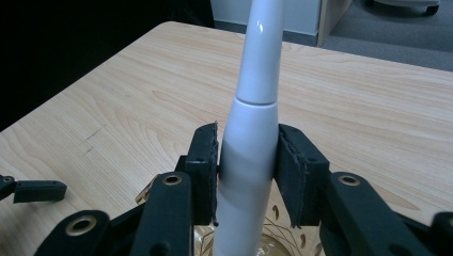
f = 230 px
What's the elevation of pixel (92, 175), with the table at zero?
~0 cm.

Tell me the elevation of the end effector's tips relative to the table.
~11 cm.

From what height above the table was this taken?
~20 cm.

